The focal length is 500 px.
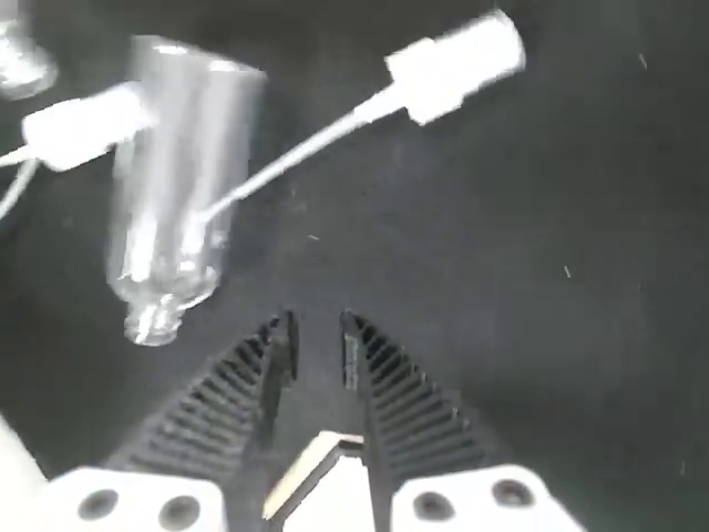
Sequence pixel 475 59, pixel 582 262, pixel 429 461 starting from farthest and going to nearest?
pixel 582 262
pixel 475 59
pixel 429 461

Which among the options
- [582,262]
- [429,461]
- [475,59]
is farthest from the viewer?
[582,262]

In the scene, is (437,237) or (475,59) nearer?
(475,59)

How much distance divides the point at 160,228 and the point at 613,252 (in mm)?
181

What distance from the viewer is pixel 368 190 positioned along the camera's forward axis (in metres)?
0.20

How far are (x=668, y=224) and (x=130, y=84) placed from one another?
0.21 metres

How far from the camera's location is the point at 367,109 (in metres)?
0.19

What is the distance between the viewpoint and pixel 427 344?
214 millimetres

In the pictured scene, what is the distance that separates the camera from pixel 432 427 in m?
0.09

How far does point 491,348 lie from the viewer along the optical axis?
0.694 ft

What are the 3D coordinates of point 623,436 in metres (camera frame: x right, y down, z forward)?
(0.118, 0.075, 0.216)

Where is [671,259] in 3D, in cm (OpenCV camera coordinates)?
(12.5, 0.0, 19.4)

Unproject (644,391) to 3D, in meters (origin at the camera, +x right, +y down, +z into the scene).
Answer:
(0.123, 0.055, 0.210)

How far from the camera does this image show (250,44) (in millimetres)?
188

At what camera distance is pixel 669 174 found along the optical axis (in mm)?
187

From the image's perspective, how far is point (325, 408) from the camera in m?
0.23

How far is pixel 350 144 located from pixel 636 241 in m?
0.12

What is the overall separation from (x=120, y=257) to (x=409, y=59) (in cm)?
14.5

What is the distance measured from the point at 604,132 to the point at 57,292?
235 mm

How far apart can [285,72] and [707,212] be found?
0.547ft

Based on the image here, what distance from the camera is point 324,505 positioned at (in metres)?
0.23

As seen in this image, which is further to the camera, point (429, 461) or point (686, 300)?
point (686, 300)

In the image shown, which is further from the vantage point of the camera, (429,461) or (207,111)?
(207,111)
